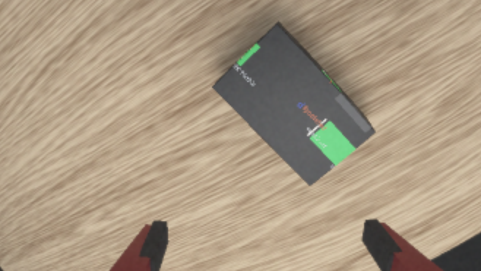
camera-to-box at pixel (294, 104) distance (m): 0.274
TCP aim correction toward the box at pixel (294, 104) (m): right 0.034, up 0.027
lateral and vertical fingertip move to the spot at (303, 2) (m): right 0.046, up 0.108
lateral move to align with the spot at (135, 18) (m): left 0.102
